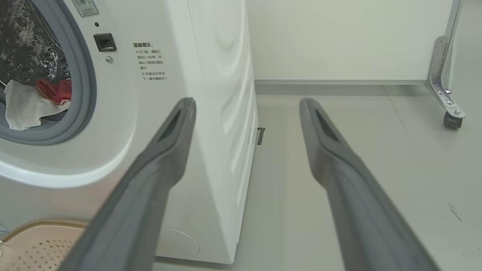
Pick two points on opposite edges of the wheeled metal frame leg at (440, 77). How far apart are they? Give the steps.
Real span ≈ 26.8 cm
Edge pixels: (434, 48), (452, 128)
Apparent span = √((452 − 434)² + (128 − 48)²) = 82 px
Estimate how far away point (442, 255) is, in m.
0.50
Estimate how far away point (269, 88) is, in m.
1.18
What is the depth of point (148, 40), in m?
0.29
